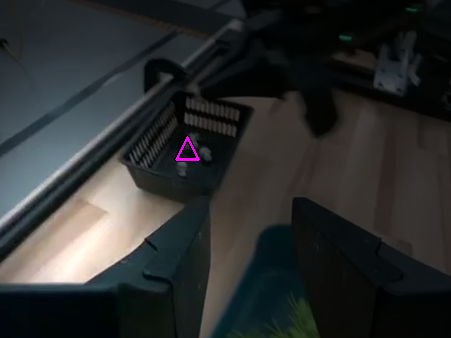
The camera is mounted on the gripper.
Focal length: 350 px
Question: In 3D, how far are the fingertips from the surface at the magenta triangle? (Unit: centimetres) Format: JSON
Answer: {"value_cm": 34.4}

